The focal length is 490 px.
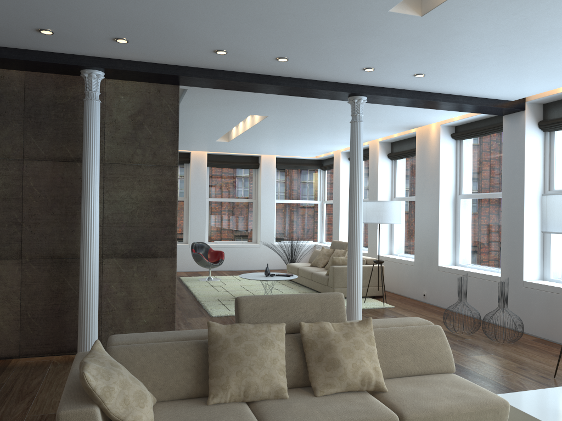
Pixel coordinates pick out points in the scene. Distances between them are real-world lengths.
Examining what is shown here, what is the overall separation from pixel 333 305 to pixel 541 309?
154 inches

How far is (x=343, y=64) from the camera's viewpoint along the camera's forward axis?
15.9 ft

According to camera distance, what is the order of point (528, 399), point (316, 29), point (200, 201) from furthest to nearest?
point (200, 201) → point (316, 29) → point (528, 399)

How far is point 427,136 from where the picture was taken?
27.5 ft

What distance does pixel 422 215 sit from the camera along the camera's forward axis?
27.8ft

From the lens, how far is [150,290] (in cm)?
529

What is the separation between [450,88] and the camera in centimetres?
570

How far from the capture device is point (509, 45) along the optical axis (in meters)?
4.22

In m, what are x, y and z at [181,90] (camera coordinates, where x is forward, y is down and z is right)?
(6.21, -1.54, -1.26)

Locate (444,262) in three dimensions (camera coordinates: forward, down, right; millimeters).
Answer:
(8059, 859, 2713)

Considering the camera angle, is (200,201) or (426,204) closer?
(426,204)

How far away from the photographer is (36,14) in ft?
12.2

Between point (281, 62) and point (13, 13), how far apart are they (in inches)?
91.2

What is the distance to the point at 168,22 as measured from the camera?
12.6 ft

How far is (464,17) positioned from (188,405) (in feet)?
10.9

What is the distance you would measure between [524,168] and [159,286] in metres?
4.80

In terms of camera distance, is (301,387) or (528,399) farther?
(528,399)

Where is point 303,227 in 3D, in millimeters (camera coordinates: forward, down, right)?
(13416, 461, 613)

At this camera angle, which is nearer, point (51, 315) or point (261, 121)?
point (51, 315)

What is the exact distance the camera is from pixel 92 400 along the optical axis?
2346 mm

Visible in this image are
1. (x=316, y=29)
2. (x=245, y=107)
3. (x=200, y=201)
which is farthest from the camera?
(x=200, y=201)

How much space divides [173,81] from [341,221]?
23.7 ft

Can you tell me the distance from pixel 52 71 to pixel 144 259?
213 cm
